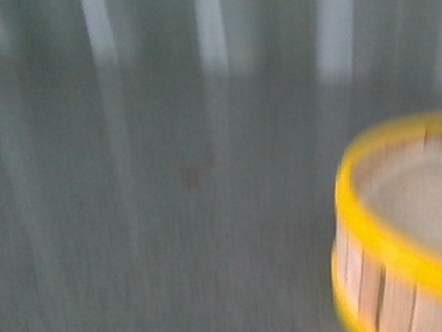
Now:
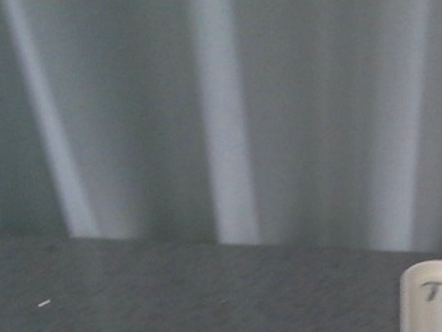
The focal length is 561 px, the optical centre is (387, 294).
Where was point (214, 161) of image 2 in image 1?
[323, 6]
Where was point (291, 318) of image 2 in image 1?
[386, 114]
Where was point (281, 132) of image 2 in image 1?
out of view
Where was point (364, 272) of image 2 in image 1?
[433, 99]
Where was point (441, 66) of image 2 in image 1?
out of view
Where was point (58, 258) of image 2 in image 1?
[199, 80]
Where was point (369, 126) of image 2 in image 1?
out of view
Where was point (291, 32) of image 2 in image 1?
out of view
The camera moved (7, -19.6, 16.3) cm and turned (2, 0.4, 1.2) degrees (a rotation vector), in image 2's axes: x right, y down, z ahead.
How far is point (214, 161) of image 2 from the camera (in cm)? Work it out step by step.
Same point in image 1: (323, 6)
Lens distortion: small
Corrected for the turn = (323, 6) rotated by (-2, -0.4, -1.2) degrees = (314, 31)
Parallax in y = 31 - 161 = -130 px
Pixels from centre = 31 - 294 = -263 px
Depth = (focal length * move down - pixels from centre * move ahead) / parallax = (561 * (-19.6) - (-263) * 16.3) / (-130) = (-10995.6 - (-4286.9)) / (-130) = -6708.7 / (-130) = 51.6 cm
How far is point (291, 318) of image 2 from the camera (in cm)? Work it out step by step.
Same point in image 1: (386, 114)
Lens distortion: small
Corrected for the turn = (386, 114) rotated by (-2, -0.4, -1.2) degrees = (379, 135)
Parallax in y = 135 - 318 = -183 px
Pixels from centre = 135 - 294 = -159 px
Depth = (focal length * move down - pixels from centre * move ahead) / parallax = (561 * (-19.6) - (-159) * 16.3) / (-183) = (-10995.6 - (-2591.7)) / (-183) = -8403.9 / (-183) = 45.9 cm
